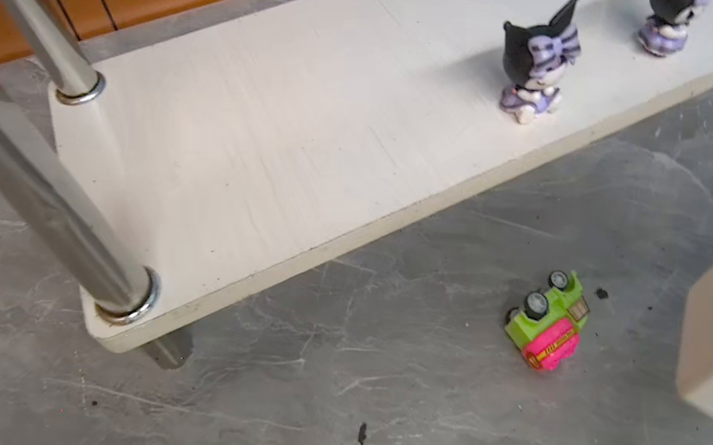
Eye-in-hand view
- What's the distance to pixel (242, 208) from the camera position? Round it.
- 28 cm from the camera.
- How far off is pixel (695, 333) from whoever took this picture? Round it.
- About 11 cm from the camera.
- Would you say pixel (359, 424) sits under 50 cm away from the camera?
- Yes.
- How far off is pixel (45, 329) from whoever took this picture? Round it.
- That's 32 cm.
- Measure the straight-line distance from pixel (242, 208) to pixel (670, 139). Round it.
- Around 32 cm, point to point.
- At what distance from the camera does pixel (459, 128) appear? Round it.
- Pixel (459, 128) sits about 31 cm away.
